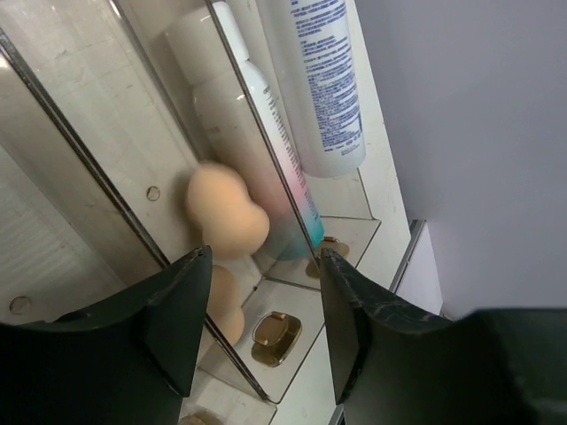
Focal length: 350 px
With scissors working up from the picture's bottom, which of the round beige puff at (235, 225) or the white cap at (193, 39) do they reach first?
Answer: The round beige puff.
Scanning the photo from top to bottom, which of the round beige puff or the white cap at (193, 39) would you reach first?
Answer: The white cap.
